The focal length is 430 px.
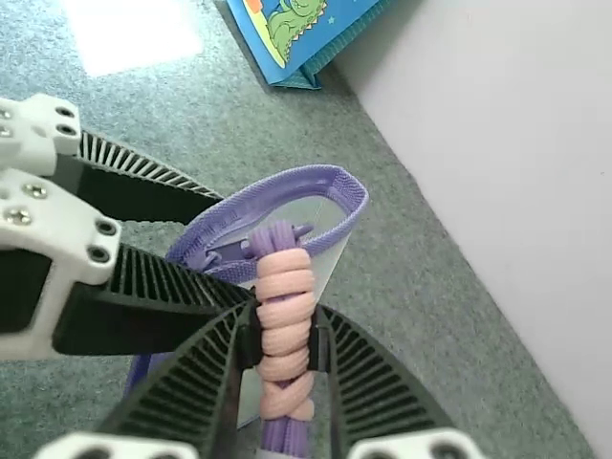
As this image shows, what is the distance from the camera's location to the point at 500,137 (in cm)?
47.9

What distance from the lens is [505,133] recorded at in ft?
1.553

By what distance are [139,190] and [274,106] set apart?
410 mm

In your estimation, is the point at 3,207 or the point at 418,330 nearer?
the point at 3,207

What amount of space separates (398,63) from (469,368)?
380mm

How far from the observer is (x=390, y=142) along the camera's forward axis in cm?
59.6

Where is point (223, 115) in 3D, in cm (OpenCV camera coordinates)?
(-10.6, -13.1, 49.3)

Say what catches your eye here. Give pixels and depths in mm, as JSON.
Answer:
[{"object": "blue printed box", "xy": [296, 29], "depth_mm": 540}]

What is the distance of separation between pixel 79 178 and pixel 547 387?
51.1 centimetres

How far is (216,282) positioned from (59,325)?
51mm

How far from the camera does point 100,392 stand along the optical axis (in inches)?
11.83

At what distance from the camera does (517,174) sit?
0.472 metres

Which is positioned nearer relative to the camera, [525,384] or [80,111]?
[80,111]

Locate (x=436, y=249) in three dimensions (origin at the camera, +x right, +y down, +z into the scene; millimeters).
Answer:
(146, 23, 525)

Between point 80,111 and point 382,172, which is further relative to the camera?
point 382,172

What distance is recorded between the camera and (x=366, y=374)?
0.311 ft

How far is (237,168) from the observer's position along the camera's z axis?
46.0 centimetres

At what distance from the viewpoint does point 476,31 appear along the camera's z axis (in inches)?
18.63
